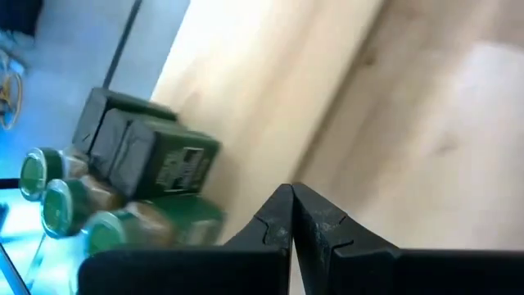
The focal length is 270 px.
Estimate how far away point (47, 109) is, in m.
2.040
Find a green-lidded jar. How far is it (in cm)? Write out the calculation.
Position in the image: (168, 221)
Edge pixels: (84, 229), (223, 217)
Size in pixels = √((223 − 84)² + (229 − 217)²) = 140 px
Actual size ≈ 10.6 cm
Distance = focal length × actual size / size in pixels = 270 × 10.6 / 140 = 20.4 cm
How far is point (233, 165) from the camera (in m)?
0.253
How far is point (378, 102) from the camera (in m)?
0.241
